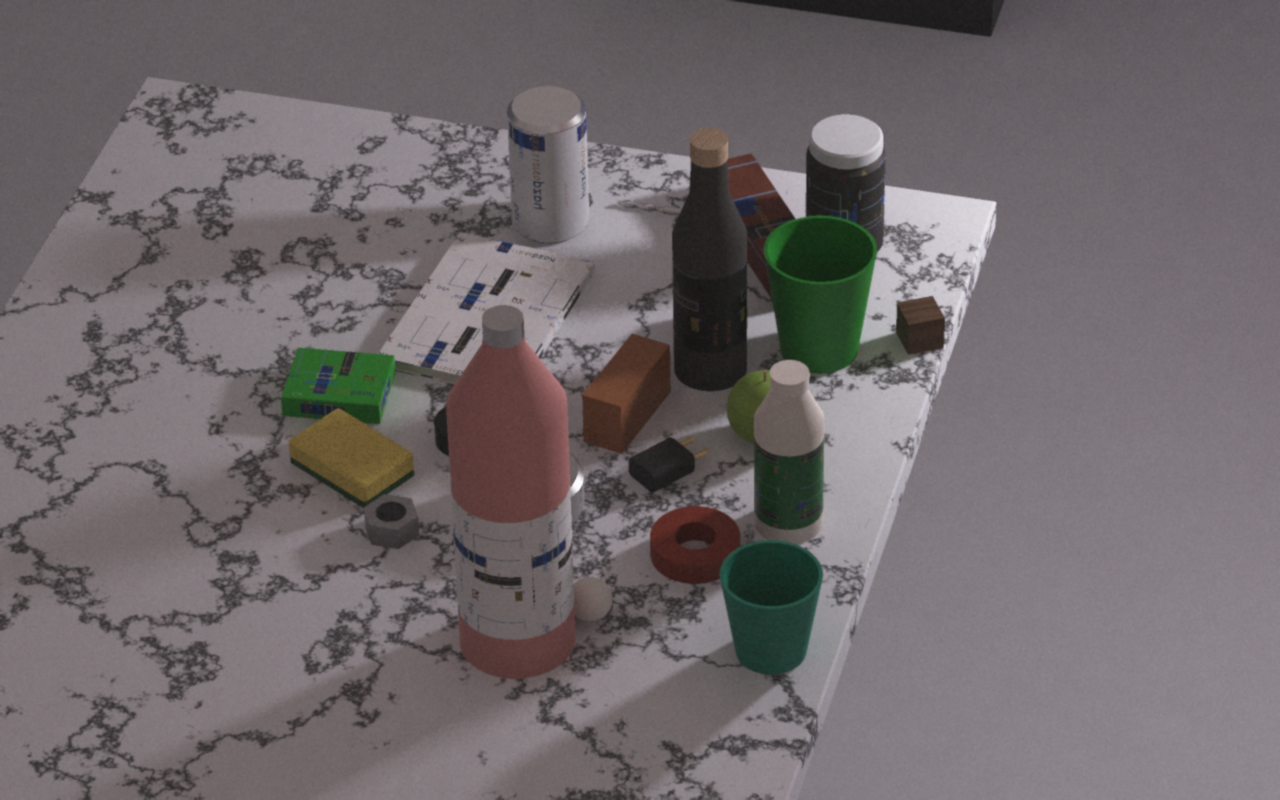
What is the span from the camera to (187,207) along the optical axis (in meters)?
3.727

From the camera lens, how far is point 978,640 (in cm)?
460.7

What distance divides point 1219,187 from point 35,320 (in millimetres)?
2021

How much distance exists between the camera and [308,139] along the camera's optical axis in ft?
12.472

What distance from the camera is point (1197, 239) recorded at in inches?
202.52

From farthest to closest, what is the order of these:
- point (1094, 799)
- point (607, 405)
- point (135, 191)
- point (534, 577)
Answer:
point (1094, 799)
point (135, 191)
point (607, 405)
point (534, 577)

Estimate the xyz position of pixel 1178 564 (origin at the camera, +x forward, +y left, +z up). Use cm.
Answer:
(469.6, -58.3, -17.8)

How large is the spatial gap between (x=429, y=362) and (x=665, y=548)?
30.9cm

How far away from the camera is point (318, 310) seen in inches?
142.24

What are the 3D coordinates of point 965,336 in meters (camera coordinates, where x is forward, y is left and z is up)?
(5.008, -0.376, 0.073)

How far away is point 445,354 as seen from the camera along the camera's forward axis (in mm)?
3547

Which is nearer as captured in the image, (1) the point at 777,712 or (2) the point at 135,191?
(1) the point at 777,712

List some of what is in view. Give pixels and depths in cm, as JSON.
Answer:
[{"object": "book", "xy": [479, 286], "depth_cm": 361.6}, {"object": "block", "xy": [626, 393], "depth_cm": 344.4}]

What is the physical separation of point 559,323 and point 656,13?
78.43 inches

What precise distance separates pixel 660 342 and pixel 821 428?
223mm

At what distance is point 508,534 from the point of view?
10.399ft

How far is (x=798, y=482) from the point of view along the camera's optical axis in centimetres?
333.6

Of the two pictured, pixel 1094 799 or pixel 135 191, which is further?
pixel 1094 799
